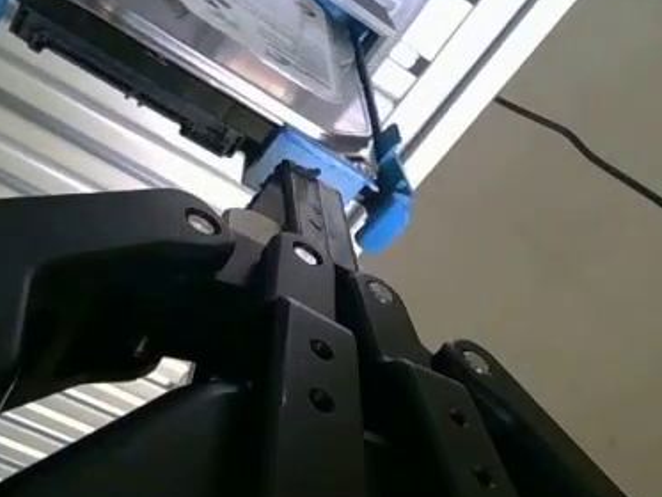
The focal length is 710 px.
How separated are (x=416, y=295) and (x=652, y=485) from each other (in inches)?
36.69

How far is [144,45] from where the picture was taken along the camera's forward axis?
160 millimetres

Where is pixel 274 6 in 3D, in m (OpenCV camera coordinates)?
(-0.019, -0.081, 0.232)

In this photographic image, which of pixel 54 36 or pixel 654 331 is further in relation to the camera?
pixel 654 331

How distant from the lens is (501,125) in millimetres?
1225

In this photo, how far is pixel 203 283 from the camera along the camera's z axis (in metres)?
0.109

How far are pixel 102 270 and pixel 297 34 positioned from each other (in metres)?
0.152

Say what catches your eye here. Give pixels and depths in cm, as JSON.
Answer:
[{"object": "blue-framed silver-grey metal disk", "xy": [228, 22], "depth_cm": 19.3}]

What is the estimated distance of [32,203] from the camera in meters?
0.093

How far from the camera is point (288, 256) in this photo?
0.386 feet

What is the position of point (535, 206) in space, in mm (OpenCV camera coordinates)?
(374, -78, 1330)

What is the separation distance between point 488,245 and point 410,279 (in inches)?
6.37

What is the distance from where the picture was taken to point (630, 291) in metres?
1.479

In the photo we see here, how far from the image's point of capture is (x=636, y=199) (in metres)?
1.342

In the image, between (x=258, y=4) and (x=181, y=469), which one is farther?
(x=258, y=4)

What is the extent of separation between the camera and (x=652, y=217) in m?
1.370

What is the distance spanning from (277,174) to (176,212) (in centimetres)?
5.2

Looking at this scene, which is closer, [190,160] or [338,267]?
[338,267]
